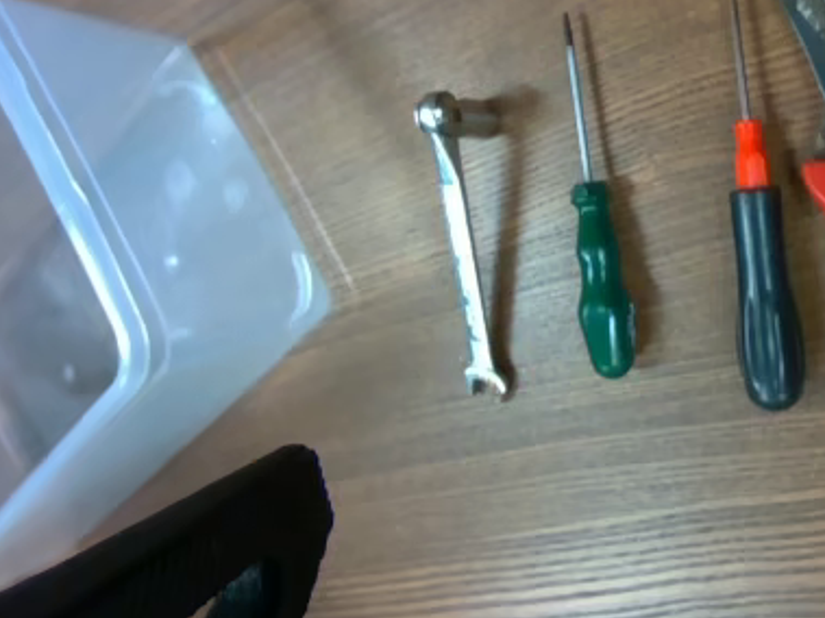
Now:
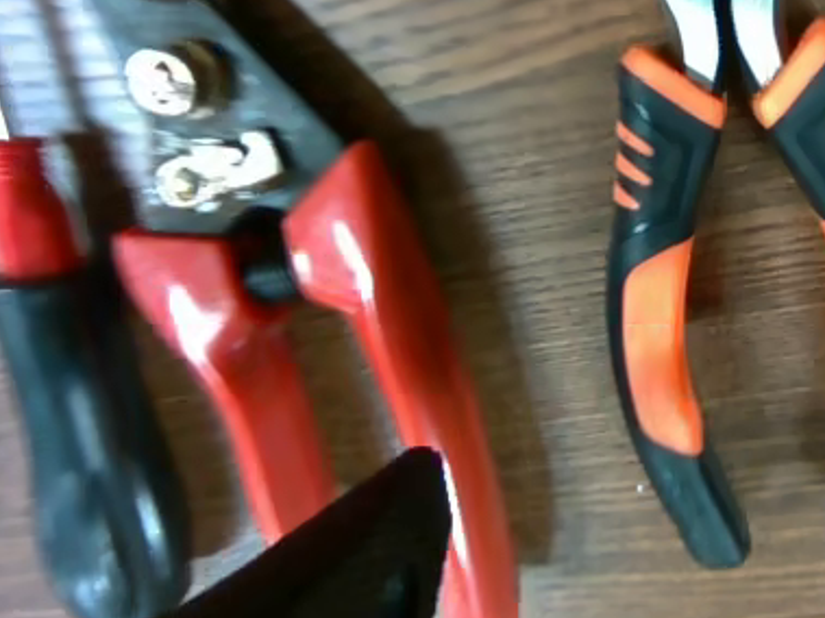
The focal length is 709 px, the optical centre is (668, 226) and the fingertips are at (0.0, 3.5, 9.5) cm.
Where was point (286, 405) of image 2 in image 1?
out of view
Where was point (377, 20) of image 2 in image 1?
out of view
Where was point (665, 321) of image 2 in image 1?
out of view
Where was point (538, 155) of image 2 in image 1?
out of view
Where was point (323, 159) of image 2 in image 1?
out of view
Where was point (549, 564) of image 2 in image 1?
out of view
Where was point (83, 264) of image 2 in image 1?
[773, 185]
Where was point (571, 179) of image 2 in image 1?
out of view
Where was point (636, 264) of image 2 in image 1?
out of view
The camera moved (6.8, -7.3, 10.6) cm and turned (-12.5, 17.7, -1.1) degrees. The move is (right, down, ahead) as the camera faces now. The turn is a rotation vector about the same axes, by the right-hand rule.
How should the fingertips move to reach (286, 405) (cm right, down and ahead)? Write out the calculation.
Match in image 1: out of view, so can't triangulate
Depth ≈ 12.5 cm
Right of the camera = (x − centre x) × depth / focal length = (286 − 668) × 12.5 / 709 = -6.7 cm
Down from the camera = (y − centre y) × depth / focal length = (405 − 226) × 12.5 / 709 = 3.2 cm
Offset = (right, down, depth) − fingertips = (-6.7, 3.2, 12.5) − (0.0, 3.5, 9.5) = (-6.7, -0.3, 3.0) cm
Between the fingers? no
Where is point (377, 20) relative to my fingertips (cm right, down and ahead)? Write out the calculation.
Match in image 1: out of view, so can't triangulate
Depth ≈ 11.7 cm
Right of the camera = (x − centre x) × depth / focal length = (377 − 668) × 11.7 / 709 = -4.8 cm
Down from the camera = (y − centre y) × depth / focal length = (20 − 226) × 11.7 / 709 = -3.4 cm
Offset = (right, down, depth) − fingertips = (-4.8, -3.4, 11.7) − (0.0, 3.5, 9.5) = (-4.8, -6.9, 2.2) cm
Between the fingers? no
